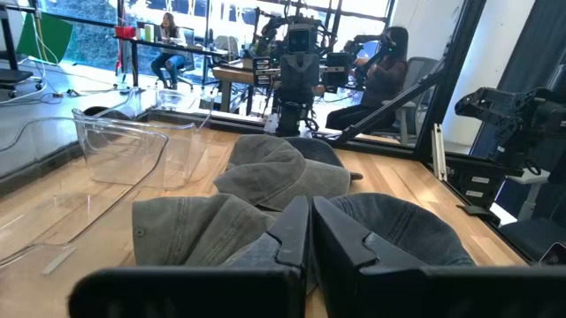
measured depth of the grey hat at pixel [270, 175] - 17.0 in
the grey hat at pixel [270, 175] left or right of hand - left
